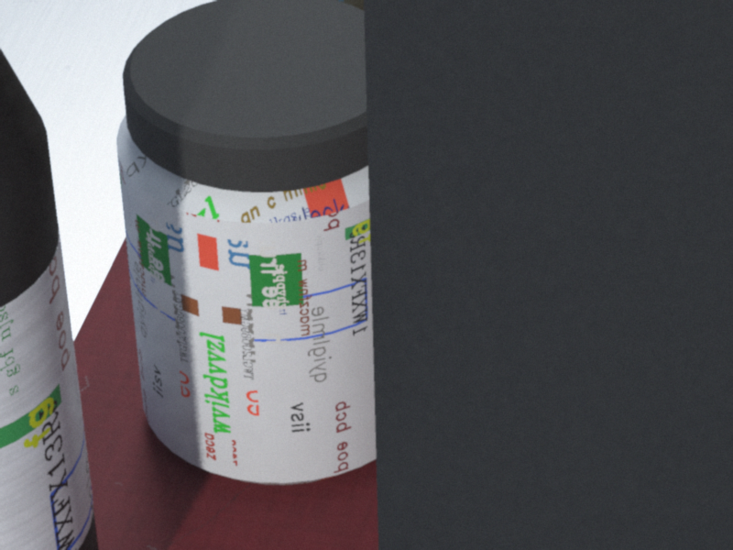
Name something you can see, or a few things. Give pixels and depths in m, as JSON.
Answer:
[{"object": "jar", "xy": [252, 236], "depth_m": 0.542}]

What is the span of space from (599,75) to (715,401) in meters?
0.042

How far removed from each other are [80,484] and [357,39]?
0.419 ft

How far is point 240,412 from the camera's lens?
1.885 ft

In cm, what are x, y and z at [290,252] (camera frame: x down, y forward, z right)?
(-0.5, 54.5, -1.7)

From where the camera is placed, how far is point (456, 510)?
0.380 metres

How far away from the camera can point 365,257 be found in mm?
554

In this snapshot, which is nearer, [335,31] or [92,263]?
[335,31]

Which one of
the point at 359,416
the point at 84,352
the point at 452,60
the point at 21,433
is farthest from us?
the point at 84,352

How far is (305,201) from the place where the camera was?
0.541 meters

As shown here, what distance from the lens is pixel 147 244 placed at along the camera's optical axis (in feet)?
1.840

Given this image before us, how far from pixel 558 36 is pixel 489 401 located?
0.248ft

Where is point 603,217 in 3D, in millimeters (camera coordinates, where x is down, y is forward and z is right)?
(-7, 295, 30)

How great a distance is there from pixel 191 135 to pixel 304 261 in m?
0.040

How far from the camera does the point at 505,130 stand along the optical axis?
319mm

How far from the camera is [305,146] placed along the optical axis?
53.2cm

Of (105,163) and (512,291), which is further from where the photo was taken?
(105,163)

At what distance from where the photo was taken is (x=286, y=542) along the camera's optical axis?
0.578m
